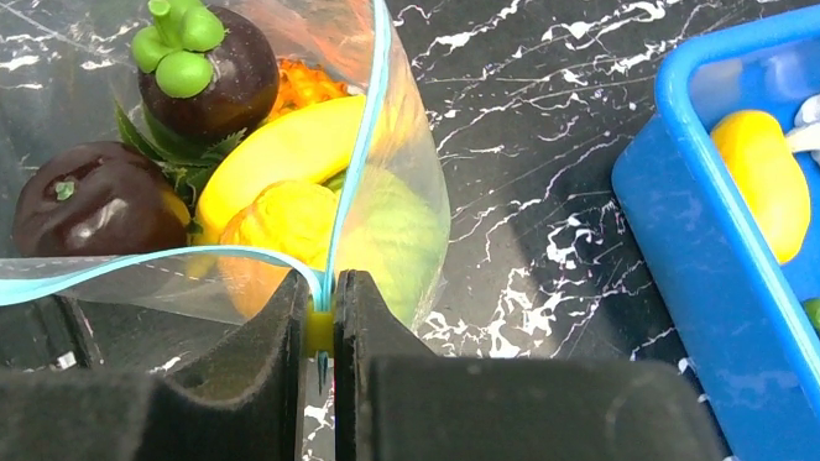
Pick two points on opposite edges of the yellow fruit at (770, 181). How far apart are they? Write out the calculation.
Physical size ≈ 10.0 cm
Endpoints: (735, 113), (802, 240)
Size in pixels = √((802 - 735)² + (240 - 113)²) = 144 px
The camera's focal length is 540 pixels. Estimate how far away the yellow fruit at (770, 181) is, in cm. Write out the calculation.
Distance = focal length · physical size / size in pixels = 540 · 10.0 / 144 = 37.5 cm
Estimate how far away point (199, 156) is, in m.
0.238
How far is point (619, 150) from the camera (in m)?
0.425
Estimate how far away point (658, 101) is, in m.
0.301
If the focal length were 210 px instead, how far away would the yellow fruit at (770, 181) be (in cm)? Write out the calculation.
Distance = focal length · physical size / size in pixels = 210 · 10.0 / 144 = 14.6 cm
